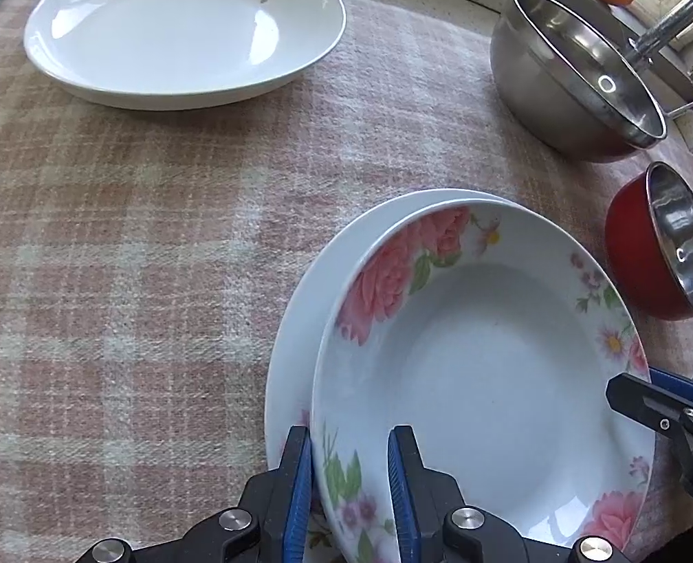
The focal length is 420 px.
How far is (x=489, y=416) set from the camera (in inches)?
6.57

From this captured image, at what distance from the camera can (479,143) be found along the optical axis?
243 millimetres

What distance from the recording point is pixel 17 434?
115 millimetres

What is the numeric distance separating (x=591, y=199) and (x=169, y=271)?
27.7 centimetres

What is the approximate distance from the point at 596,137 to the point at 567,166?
2.09 inches

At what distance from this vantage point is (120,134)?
17.1cm

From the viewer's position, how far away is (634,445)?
0.162m

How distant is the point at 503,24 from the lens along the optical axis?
0.226 metres

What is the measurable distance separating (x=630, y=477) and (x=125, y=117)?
0.301 meters

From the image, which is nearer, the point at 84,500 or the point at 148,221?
the point at 84,500

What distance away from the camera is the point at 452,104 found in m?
0.251

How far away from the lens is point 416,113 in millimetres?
235

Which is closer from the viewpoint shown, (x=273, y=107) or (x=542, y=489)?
(x=542, y=489)

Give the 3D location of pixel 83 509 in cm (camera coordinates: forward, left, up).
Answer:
(11.6, 9.7, -8.0)

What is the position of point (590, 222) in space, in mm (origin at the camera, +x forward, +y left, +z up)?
(256, -167, 45)

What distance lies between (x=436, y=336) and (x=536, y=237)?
0.066 meters

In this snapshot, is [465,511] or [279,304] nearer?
[465,511]

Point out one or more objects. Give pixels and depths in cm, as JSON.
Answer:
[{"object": "checked cloth", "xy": [85, 285], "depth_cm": 14.5}]
